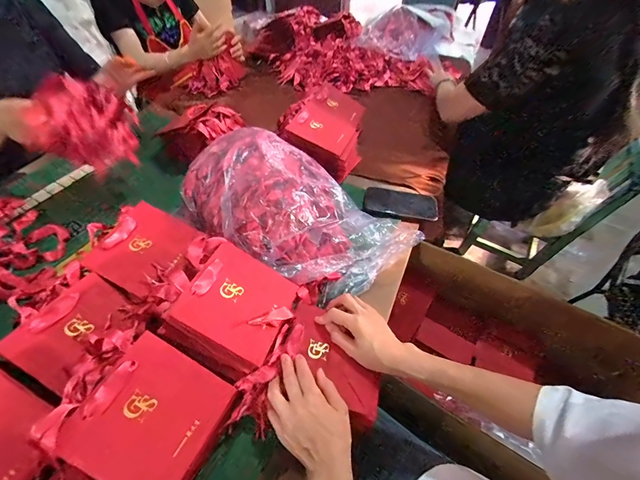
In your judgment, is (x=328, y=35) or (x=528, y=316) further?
(x=328, y=35)

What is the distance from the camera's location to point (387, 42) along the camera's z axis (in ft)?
3.93

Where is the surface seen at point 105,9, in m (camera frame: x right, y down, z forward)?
(-0.727, -0.781, 1.030)

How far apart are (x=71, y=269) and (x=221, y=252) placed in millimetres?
229

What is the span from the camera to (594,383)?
0.65m

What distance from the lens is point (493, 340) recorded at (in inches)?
29.35

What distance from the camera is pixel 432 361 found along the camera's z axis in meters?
0.43

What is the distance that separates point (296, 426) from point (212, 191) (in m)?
0.42

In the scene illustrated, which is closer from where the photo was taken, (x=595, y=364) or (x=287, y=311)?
(x=287, y=311)

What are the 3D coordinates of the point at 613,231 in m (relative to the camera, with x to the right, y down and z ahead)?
(1.124, -0.034, 1.162)

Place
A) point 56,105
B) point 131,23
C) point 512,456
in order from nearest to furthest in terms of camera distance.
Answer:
1. point 512,456
2. point 56,105
3. point 131,23

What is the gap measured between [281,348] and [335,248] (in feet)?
0.61

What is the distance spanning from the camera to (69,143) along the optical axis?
1.849 ft

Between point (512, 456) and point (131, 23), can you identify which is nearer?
point (512, 456)

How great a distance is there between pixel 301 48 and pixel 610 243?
54.91 inches

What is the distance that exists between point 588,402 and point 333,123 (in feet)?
2.24

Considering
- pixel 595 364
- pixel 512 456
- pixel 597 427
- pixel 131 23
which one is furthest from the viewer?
pixel 131 23

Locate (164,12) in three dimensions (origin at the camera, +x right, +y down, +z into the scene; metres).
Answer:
(-0.571, -0.834, 1.112)

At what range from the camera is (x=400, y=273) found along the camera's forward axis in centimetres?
60.7

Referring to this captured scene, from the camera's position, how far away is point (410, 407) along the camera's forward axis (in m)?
0.58

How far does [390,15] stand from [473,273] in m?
1.21

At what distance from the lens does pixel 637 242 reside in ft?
2.39

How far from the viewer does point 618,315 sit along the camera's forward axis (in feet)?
2.68
